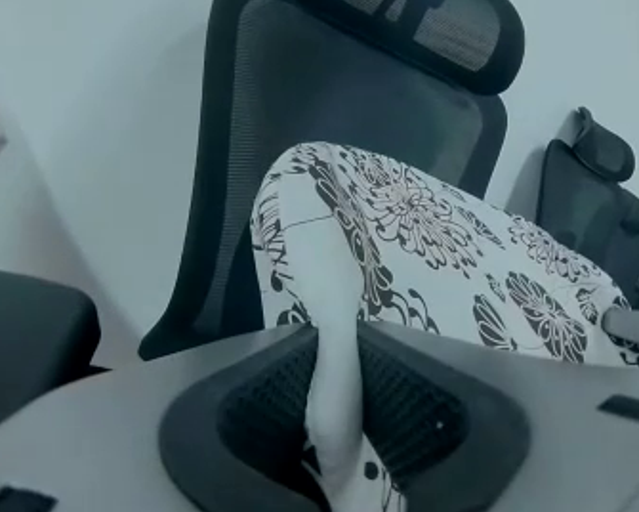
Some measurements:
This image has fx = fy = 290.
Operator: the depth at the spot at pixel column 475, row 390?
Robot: The distance from the camera to the spot at pixel column 475, row 390 is 6.7 cm.
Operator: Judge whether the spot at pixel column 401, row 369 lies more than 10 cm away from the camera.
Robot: nope
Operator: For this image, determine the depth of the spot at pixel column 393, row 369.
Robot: The spot at pixel column 393, row 369 lies at roughly 8.9 cm from the camera.
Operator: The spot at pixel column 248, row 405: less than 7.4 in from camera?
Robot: yep
